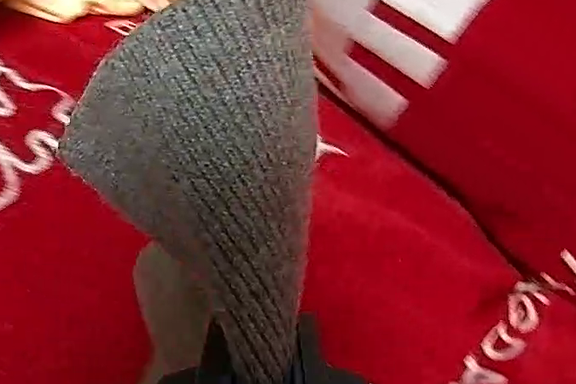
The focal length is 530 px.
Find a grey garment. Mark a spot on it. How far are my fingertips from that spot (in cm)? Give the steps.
Where the fingertips would meet: at (263, 329), depth ≈ 13.1 cm
Grey garment: at (194, 128), depth ≈ 9.0 cm
Forward = object depth - fingertip depth = 9.0 - 13.1 = -4.1 cm
Right of the fingertips ≈ -1.2 cm
Down from the fingertips ≈ -4.6 cm
Distance = √(forward² + right² + down²) = √((-4.1)² + (-1.2)² + (-4.6)²) = 6.3 cm
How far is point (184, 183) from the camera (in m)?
0.09
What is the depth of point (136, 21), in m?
0.39
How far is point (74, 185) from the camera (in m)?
0.26
